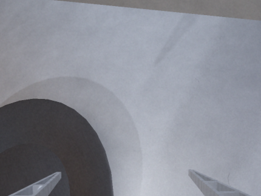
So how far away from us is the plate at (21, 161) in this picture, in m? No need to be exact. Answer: 0.22 m
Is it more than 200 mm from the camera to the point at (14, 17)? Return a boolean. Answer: True
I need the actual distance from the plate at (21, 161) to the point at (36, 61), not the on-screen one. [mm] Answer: 159 mm
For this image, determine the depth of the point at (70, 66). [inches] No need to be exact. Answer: 11 in
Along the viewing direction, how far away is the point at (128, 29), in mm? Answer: 284 mm
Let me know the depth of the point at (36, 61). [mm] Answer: 305 mm
